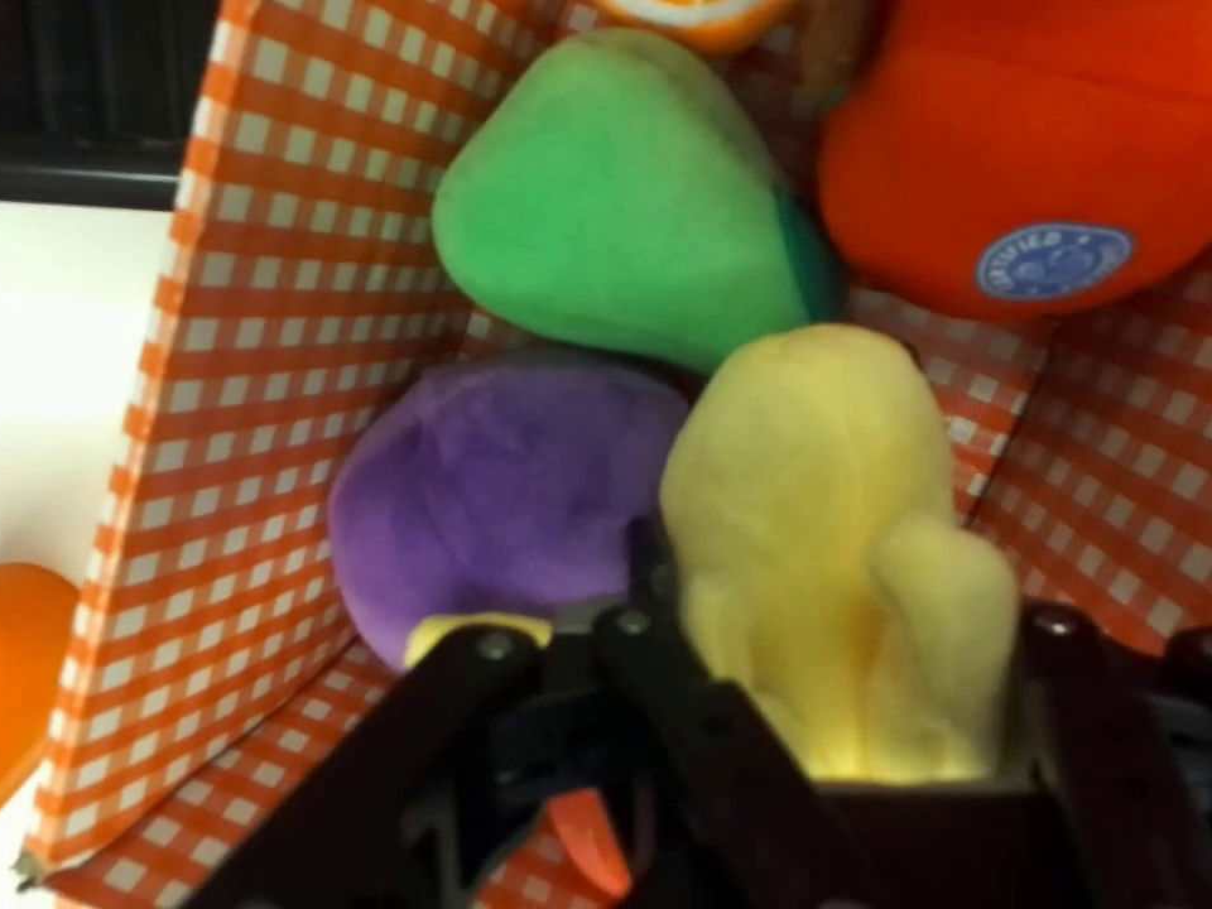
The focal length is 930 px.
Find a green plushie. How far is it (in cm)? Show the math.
Location: (626, 235)
Opposite edges: (491, 311), (761, 137)
Span in the image = √((761 − 491)² + (311 − 137)²) = 321 px
True span ≈ 5.9 cm
Distance = focal length × true span ÷ span in the image = 930 × 5.9 ÷ 321 = 17.1 cm
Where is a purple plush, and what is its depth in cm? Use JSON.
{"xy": [498, 477], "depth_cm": 17.1}
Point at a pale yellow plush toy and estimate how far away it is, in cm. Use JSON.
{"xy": [845, 595], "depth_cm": 13.5}
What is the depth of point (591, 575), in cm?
17.0
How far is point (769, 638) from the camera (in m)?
0.135
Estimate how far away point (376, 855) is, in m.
0.085
